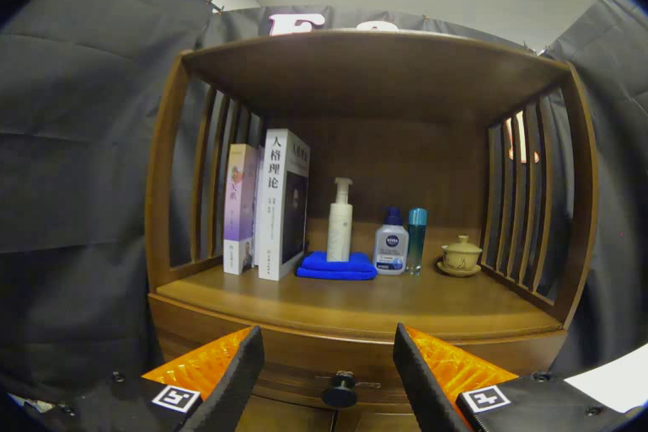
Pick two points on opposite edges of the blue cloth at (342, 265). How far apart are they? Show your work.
True size ≈ 12.2 cm
Opposite edges: (300, 265), (373, 266)
Size in the image = √((373 − 300)² + (266 − 265)²) = 73 px
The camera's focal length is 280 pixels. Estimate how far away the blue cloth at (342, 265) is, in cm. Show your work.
Distance from the camera = focal length × true size / size in the image = 280 × 12.2 / 73 = 46.8 cm
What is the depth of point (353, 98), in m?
0.47
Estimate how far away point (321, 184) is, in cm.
60.9
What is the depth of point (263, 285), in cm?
39.1
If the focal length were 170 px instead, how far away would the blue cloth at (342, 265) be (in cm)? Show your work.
Distance from the camera = focal length × true size / size in the image = 170 × 12.2 / 73 = 28.4 cm
